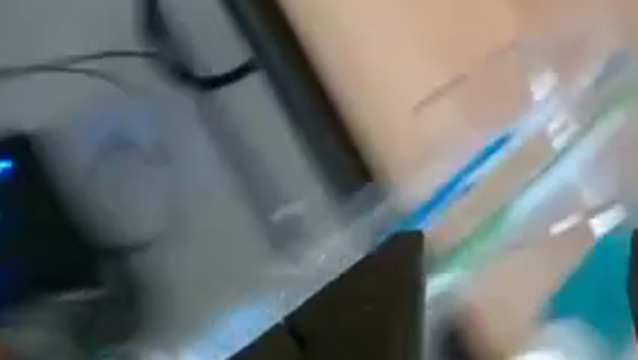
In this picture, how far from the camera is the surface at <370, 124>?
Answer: About 36.1 cm.
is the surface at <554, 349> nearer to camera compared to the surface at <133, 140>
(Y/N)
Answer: Y
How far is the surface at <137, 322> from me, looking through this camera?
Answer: Approximately 235.1 cm.
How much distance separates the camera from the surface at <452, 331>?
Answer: Approximately 36.7 cm.
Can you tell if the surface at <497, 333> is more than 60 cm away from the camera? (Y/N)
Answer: N
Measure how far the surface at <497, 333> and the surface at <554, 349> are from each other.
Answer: Best guess: 13.7 cm.
